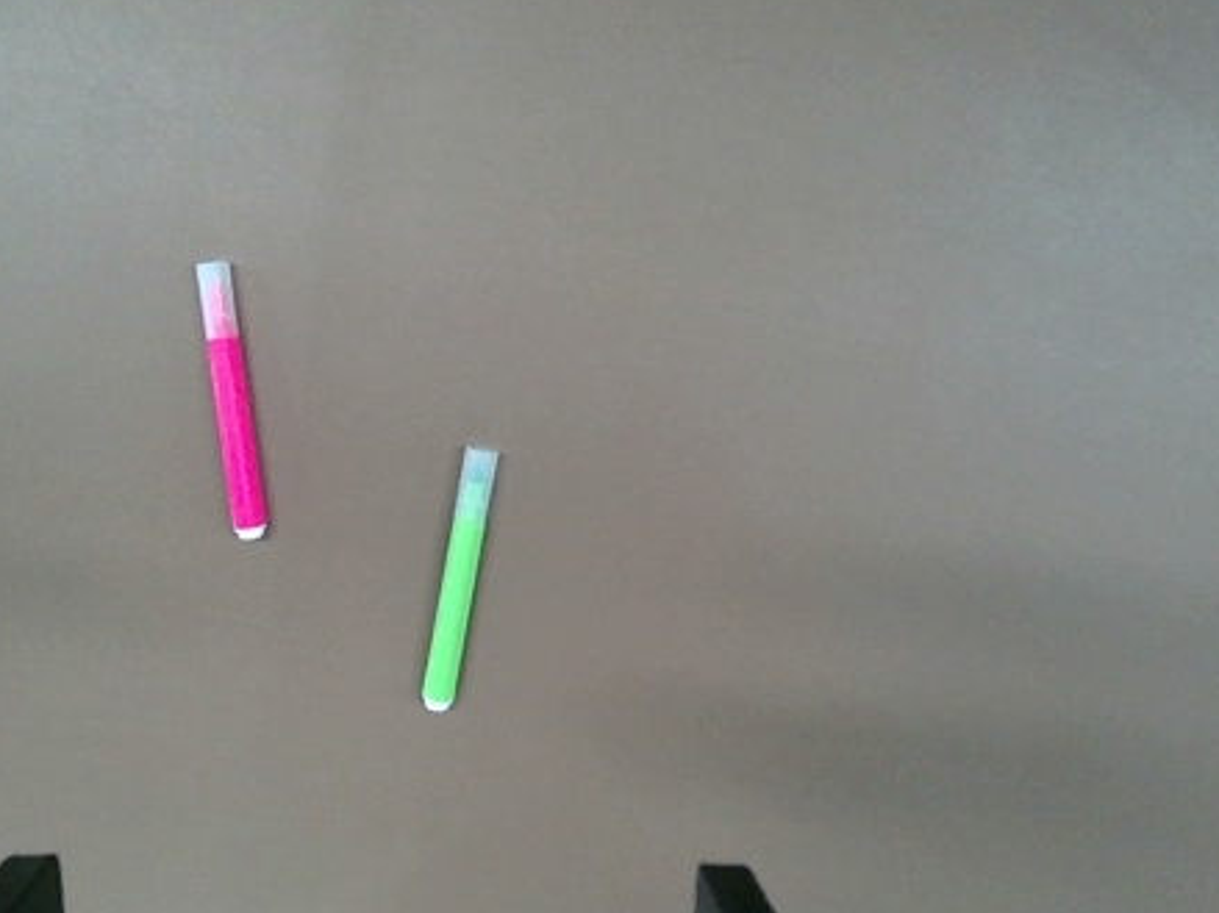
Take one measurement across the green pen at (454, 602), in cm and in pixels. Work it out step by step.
Actual span ≈ 13.2 cm
Edges: (436, 708), (482, 449)
Apparent span = √((482 - 436)² + (708 - 449)²) = 263 px
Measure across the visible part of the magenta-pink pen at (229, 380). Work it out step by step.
Actual span ≈ 13.3 cm
Edges: (212, 260), (252, 538)
Apparent span = √((252 - 212)² + (538 - 260)²) = 281 px
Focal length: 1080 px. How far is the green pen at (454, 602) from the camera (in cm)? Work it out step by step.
Depth = focal length · actual span / apparent span = 1080 · 13.2 / 263 = 54.2 cm
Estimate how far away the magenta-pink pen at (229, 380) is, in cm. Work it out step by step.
Depth = focal length · actual span / apparent span = 1080 · 13.3 / 281 = 51.1 cm
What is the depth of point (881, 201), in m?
0.48
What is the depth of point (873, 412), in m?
0.50
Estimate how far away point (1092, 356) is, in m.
0.48
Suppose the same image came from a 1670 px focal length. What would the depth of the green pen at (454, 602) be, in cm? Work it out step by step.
Depth = focal length · actual span / apparent span = 1670 · 13.2 / 263 = 83.8 cm
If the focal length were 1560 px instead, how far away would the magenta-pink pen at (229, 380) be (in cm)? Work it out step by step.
Depth = focal length · actual span / apparent span = 1560 · 13.3 / 281 = 73.8 cm
